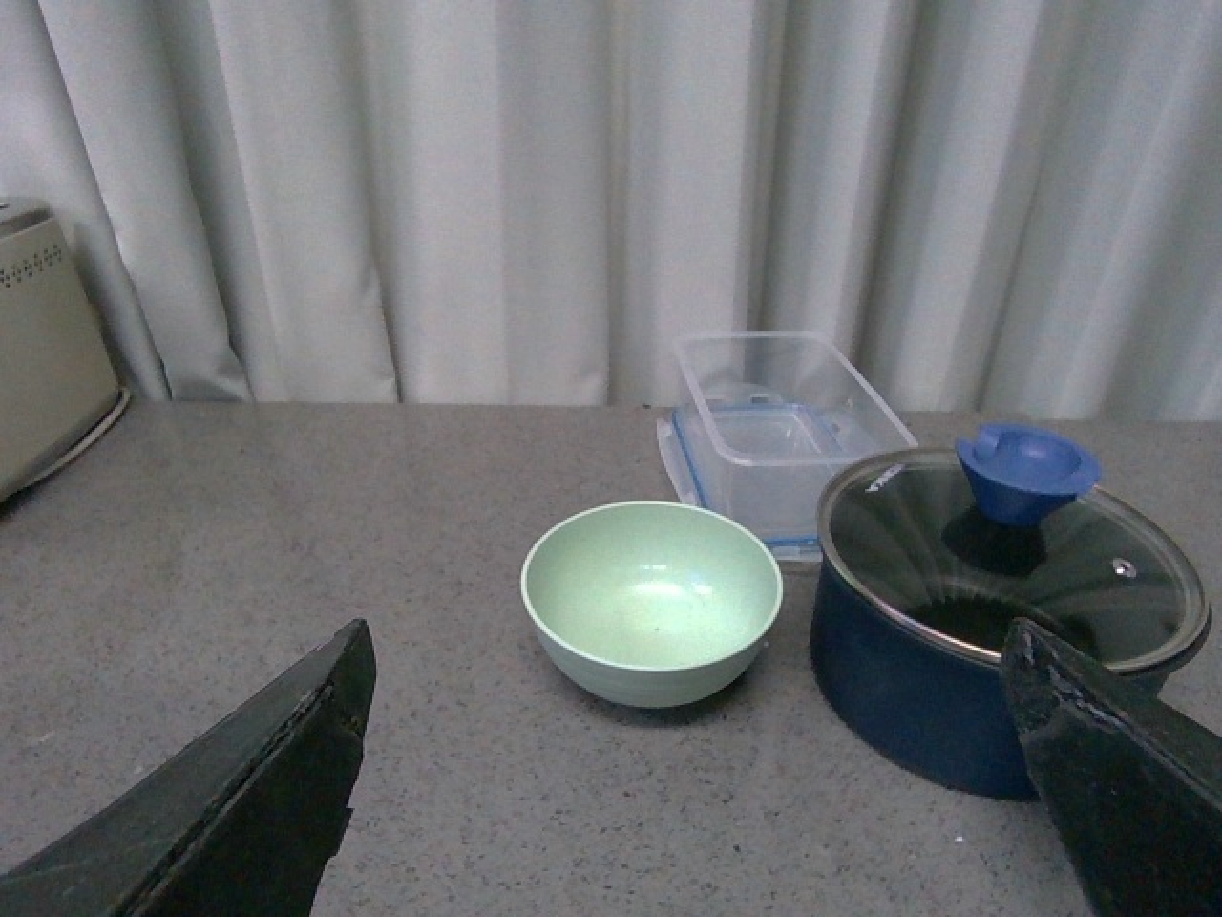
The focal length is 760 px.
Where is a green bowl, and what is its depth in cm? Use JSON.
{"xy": [652, 600], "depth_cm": 45.5}
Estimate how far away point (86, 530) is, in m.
0.541
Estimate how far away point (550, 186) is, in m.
0.604
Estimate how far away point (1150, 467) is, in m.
0.624
